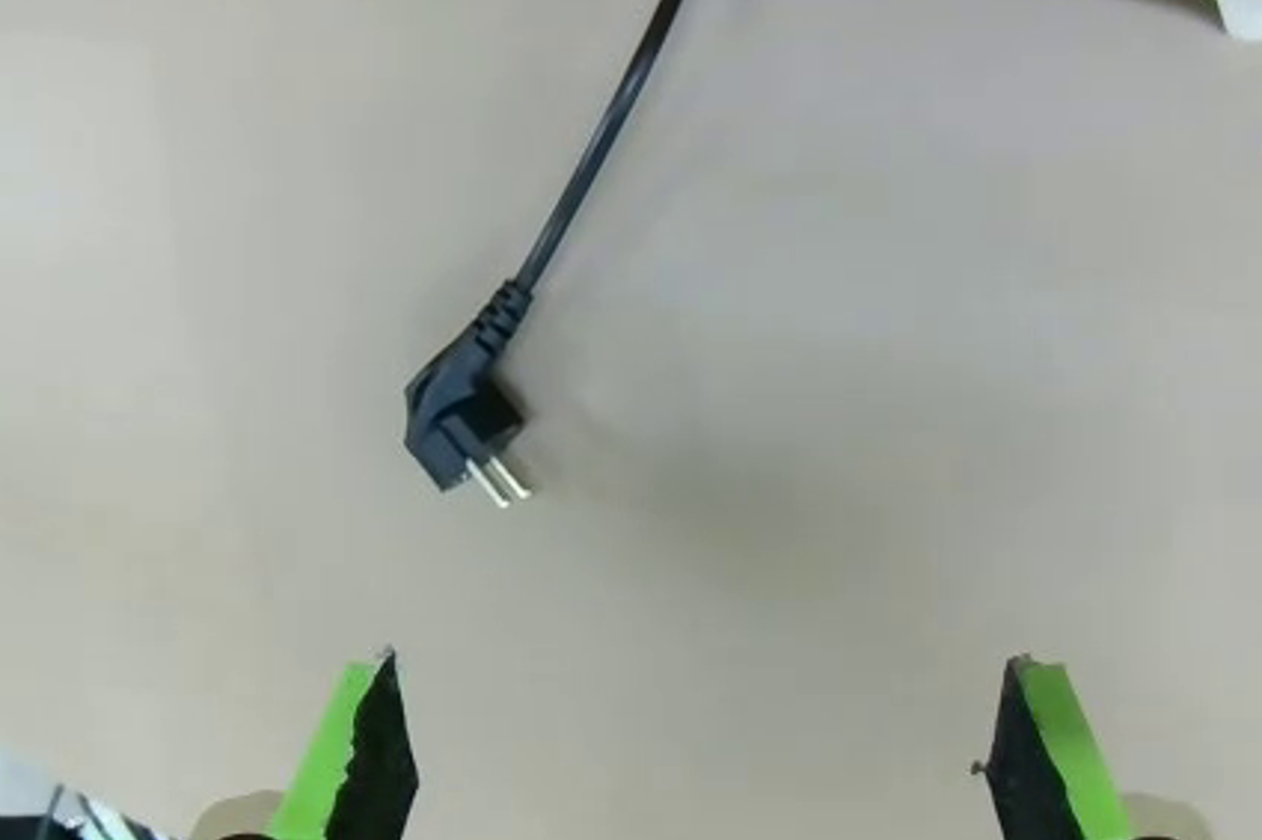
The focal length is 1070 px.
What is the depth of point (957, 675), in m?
0.337
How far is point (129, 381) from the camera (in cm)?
39.4
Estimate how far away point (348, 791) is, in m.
0.108
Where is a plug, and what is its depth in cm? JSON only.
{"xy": [464, 420], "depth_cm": 33.0}
